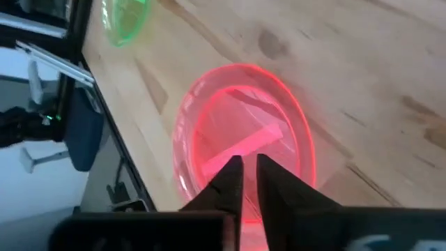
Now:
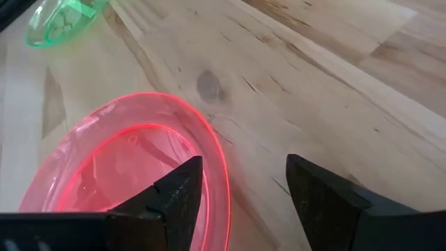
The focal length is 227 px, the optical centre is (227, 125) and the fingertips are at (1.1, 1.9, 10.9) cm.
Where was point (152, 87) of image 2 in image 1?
[222, 57]
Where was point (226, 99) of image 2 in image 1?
[287, 52]
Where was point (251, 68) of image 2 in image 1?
[303, 18]
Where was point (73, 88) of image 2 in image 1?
[163, 72]
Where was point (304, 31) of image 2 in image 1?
out of view
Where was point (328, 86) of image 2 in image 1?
[379, 19]
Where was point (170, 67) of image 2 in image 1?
[232, 35]
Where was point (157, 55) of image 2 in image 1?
[216, 26]
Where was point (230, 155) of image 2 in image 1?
[302, 98]
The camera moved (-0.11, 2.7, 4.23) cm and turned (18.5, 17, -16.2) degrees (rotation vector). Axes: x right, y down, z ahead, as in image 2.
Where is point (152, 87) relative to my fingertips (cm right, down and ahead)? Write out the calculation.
In image 1: (222, 57)
Lens distortion: small
With the camera's turn undone = (222, 57) rotated by (-18.5, -17, 16.2) degrees = (163, 122)
Shift in y = 122 - 87 = 35 px
Pixels from centre = 122 - 125 = -3 px
Depth = (focal length * move down - pixels from centre * move ahead) / shift = (227 * 2.7 - (-3) * 4.23) / 35 = (612.9 - (-12.69)) / 35 = 625.59 / 35 = 17.9 cm
Right of the camera = (x - centre x) * depth / focal length = (152 - 227) * 17.9 / 227 = -5.9 cm
Down from the camera = (y - centre y) * depth / focal length = (87 - 125) * 17.9 / 227 = -3.0 cm
From the fingertips = (right, down, depth) - fingertips = (-5.9, -3.0, 17.9) - (1.1, 1.9, 10.9) = (-7.0, -4.9, 7.0) cm
Would closing now pinch that exact spot? no
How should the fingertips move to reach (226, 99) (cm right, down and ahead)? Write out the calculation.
In image 1: (287, 52)
Lens distortion: small
With the camera's turn undone = (287, 52) rotated by (-18.5, -17, 16.2) degrees = (224, 137)
Shift in y = 137 - 99 = 38 px
Pixels from centre = 137 - 125 = 12 px
Depth = (focal length * move down - pixels from centre * move ahead) / shift = (227 * 2.7 - 12 * 4.23) / 38 = (612.9 - 50.76) / 38 = 562.14 / 38 = 14.8 cm
Right of the camera = (x - centre x) * depth / focal length = (226 - 227) * 14.8 / 227 = -0.1 cm
Down from the camera = (y - centre y) * depth / focal length = (99 - 125) * 14.8 / 227 = -1.7 cm
From the fingertips = (right, down, depth) - fingertips = (-0.1, -1.7, 14.8) - (1.1, 1.9, 10.9) = (-1.2, -3.6, 3.9) cm
Would closing now pinch that exact spot? no
